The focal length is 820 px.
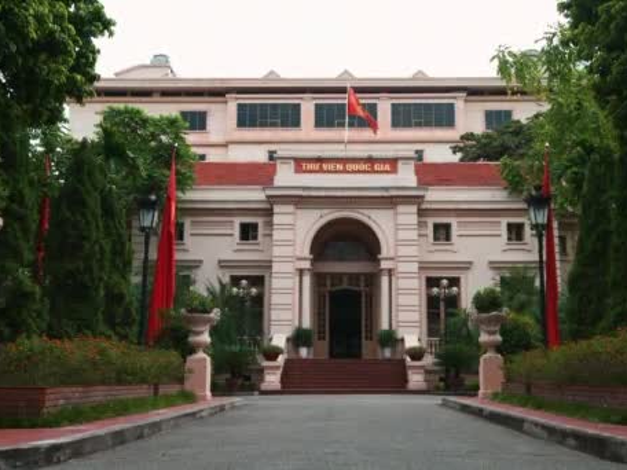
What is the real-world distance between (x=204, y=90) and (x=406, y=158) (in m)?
24.2

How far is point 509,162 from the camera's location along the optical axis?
34351mm

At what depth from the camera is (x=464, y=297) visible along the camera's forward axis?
3620 centimetres

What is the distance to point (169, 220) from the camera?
74.4 ft

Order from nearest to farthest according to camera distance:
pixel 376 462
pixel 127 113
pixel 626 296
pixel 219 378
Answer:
pixel 376 462, pixel 626 296, pixel 219 378, pixel 127 113

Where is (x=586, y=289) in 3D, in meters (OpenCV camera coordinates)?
(6.75, 1.34, 20.04)

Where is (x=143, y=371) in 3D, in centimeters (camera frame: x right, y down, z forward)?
(-308, 248, 1502)

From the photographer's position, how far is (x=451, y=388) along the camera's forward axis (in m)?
30.5

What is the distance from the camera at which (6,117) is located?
42.2ft

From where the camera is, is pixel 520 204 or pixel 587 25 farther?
pixel 520 204

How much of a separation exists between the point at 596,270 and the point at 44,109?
533 inches

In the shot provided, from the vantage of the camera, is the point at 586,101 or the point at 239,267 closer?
the point at 586,101

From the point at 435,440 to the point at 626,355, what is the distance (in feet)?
9.63

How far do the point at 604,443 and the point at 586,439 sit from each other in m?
0.54

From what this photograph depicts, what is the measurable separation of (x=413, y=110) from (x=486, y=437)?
151 ft

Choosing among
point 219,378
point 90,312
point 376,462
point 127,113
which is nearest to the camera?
point 376,462

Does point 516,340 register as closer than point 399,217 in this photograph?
Yes

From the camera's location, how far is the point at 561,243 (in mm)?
36795

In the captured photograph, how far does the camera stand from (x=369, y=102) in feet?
179

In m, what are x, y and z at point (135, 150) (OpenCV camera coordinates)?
(-8.22, -3.91, 38.27)

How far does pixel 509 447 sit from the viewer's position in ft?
29.3

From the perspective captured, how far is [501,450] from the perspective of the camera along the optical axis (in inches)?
338

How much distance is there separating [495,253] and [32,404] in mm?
29274
